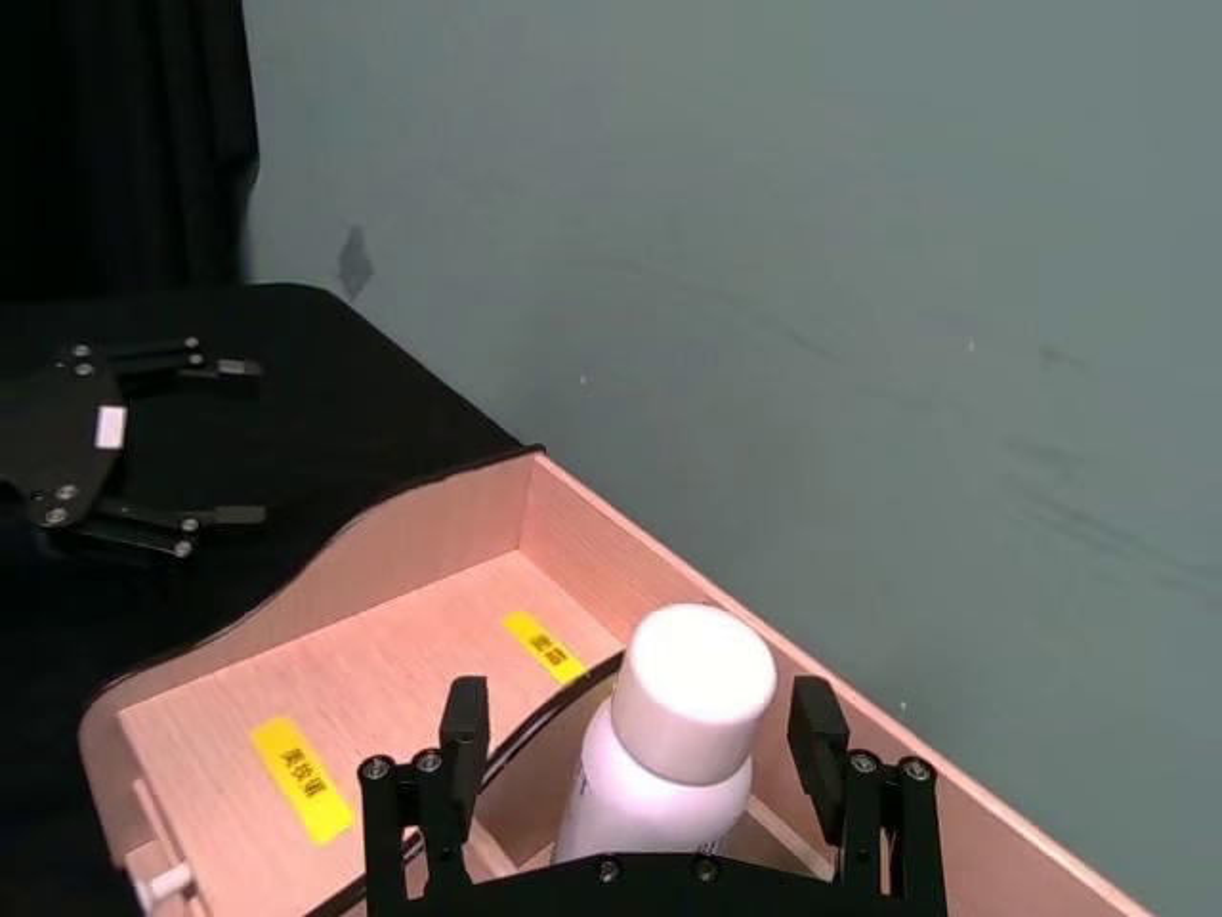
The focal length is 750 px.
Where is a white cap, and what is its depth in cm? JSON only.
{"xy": [697, 673], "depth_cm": 16.7}
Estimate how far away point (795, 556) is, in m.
0.45
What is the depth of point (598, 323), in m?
0.52
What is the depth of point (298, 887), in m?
0.21
